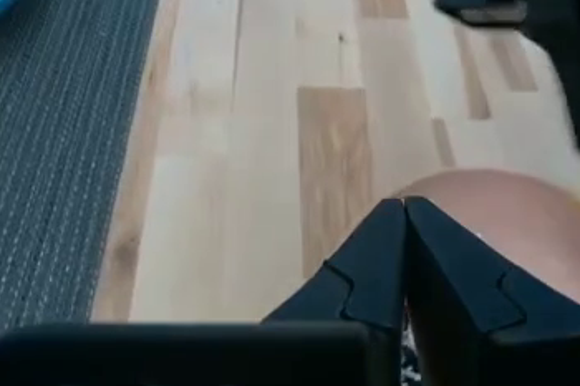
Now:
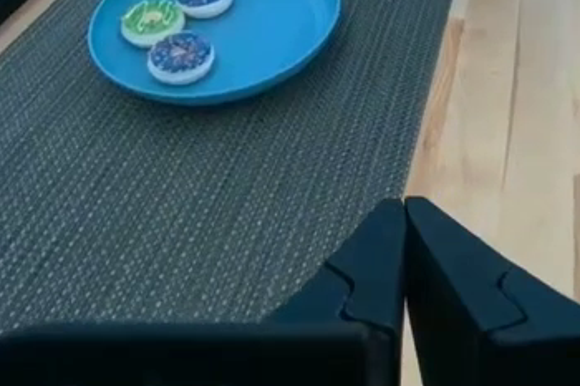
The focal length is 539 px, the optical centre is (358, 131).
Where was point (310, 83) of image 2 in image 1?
[15, 33]
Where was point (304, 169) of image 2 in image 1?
[14, 124]
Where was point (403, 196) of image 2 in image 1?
[130, 133]
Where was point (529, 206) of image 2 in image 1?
[257, 122]
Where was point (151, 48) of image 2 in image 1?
out of view
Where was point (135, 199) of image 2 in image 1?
out of view
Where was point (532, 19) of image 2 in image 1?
out of view
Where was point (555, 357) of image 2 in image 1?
on the gripper
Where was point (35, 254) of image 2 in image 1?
out of view
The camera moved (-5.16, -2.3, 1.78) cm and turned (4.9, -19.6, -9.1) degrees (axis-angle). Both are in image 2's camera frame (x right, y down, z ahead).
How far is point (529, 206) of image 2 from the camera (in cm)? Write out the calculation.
Same point in image 1: (257, 122)
Lens distortion: small
With the camera's turn undone = (257, 122) rotated by (-4.9, 19.6, 9.1) degrees = (442, 167)
Shift in x = 442 - 529 = -87 px
Pixels from centre = 442 - 358 = 84 px
Depth = (focal length × move right - pixels from centre × move ahead) / shift = (539 × (-5.16) - 84 × 1.78) / (-87) = (-2781.24 - 149.52) / (-87) = -2930.76 / (-87) = 33.7 cm
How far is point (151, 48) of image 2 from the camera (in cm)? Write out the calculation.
Same point in image 1: out of view, so can't triangulate
Estimated depth ≈ 40.7 cm
